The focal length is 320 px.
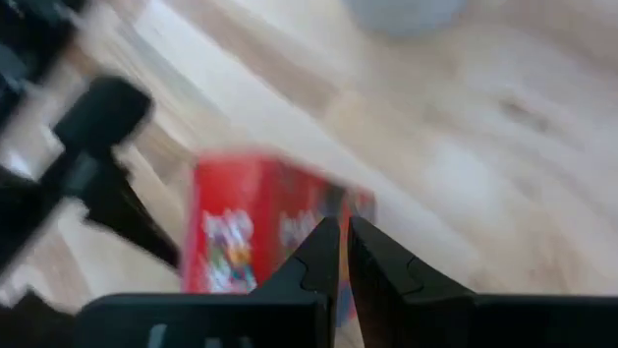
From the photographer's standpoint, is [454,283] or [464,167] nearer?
[454,283]

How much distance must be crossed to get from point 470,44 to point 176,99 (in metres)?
0.259

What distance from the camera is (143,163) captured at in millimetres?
314

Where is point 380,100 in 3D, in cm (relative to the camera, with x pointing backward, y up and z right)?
(-22.6, 5.2, 5.1)

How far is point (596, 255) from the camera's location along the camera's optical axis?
16.1cm

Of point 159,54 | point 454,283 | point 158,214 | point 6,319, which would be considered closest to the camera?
point 454,283

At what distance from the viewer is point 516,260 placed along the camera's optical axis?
175mm

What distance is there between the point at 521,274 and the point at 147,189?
0.306m

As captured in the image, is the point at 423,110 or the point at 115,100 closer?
the point at 115,100

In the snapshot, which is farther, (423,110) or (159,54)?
(159,54)

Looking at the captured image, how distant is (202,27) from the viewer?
0.317 meters

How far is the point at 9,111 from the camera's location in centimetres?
42.5

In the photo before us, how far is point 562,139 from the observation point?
0.177 metres

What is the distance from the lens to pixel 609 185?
0.539 feet

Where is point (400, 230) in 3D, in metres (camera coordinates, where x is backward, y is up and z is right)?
(-0.204, -0.036, 0.059)

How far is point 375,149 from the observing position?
221 millimetres

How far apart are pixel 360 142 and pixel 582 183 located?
12.9 centimetres

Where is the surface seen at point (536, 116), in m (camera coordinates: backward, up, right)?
(-0.184, 0.034, 0.135)

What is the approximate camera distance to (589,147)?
17.1 cm

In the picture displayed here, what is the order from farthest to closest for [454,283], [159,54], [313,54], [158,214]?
[159,54]
[158,214]
[313,54]
[454,283]

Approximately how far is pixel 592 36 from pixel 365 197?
16.0 centimetres

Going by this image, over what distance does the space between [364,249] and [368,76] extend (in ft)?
0.598

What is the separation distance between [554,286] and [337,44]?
21.2 centimetres
